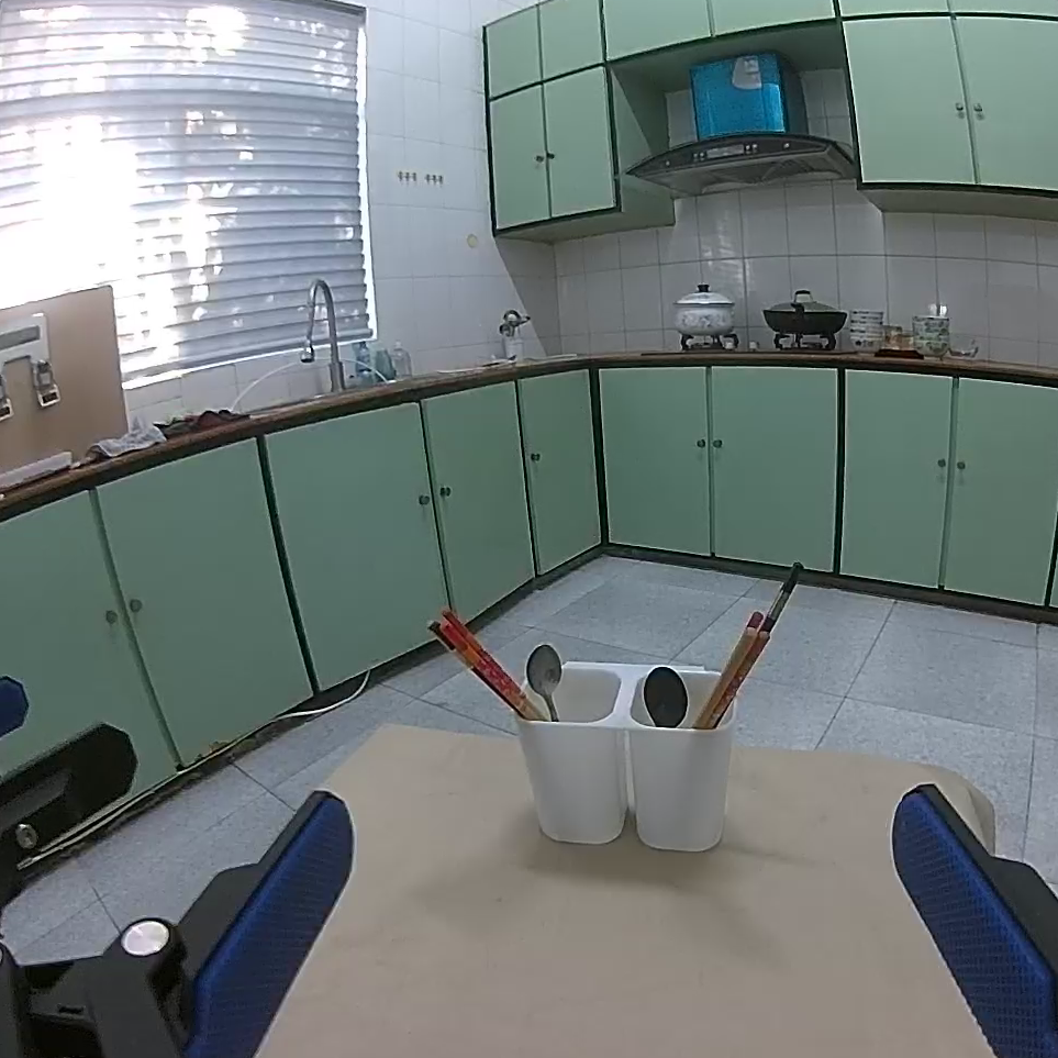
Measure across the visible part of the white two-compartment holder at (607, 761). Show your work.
Physical size ≈ 13.9 cm
Edges: (523, 747), (728, 762)
Size in pixels = √((728 - 523)² + (762 - 747)²) = 206 px
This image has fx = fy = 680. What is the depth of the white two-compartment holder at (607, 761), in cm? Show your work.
Depth = focal length × physical size / size in pixels = 680 × 13.9 / 206 = 45.9 cm
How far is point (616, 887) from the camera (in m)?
0.448
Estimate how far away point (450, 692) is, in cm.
172.2
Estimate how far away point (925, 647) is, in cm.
178.1
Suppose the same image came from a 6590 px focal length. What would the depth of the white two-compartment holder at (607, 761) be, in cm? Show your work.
Depth = focal length × physical size / size in pixels = 6590 × 13.9 / 206 = 444.7 cm
